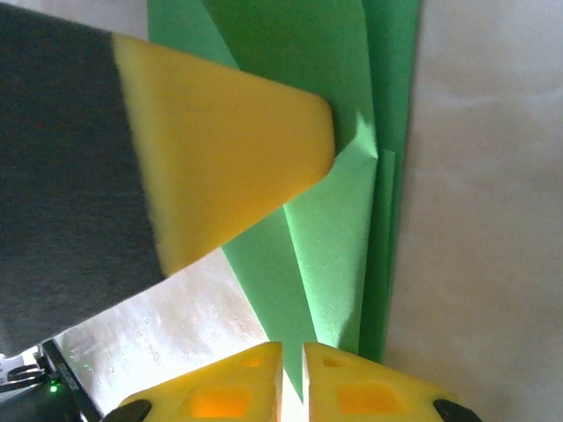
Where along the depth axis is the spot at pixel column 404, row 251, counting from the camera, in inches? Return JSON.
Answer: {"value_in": 3.2}
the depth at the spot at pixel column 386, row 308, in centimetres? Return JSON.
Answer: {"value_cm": 8.8}
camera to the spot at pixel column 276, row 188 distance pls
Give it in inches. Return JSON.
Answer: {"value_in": 2.7}
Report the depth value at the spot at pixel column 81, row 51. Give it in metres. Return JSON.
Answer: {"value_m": 0.047}
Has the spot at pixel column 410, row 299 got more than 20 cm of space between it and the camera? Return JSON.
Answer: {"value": false}
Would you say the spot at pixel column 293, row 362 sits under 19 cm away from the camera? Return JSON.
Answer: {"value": true}
